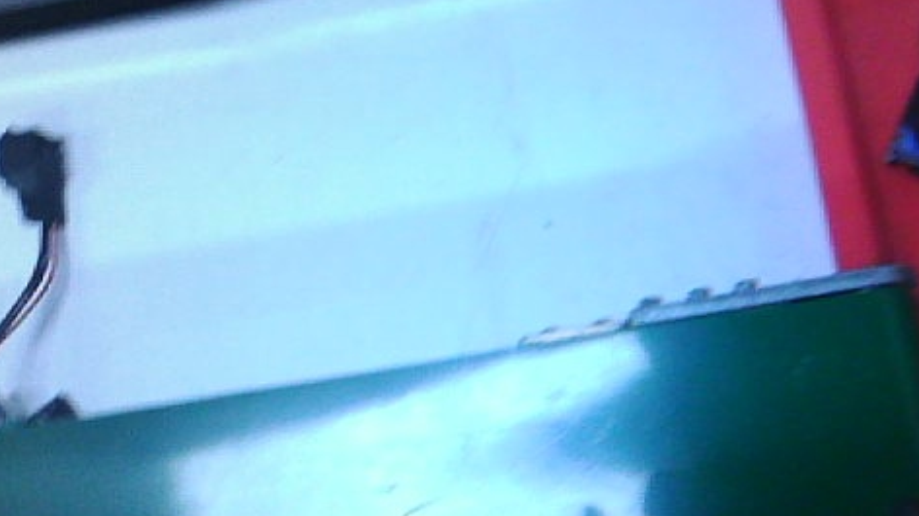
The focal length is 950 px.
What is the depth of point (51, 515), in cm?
28.1
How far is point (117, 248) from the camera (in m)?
0.373
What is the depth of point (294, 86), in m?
0.377
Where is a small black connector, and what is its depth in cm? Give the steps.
Position in the image: (30, 156)
Opposite edges: (31, 131), (31, 219)
Size in pixels = 219 − 131 = 88 px
Physical size ≈ 3.4 cm
Depth = focal length × physical size ÷ size in pixels = 950 × 3.4 ÷ 88 = 36.7 cm
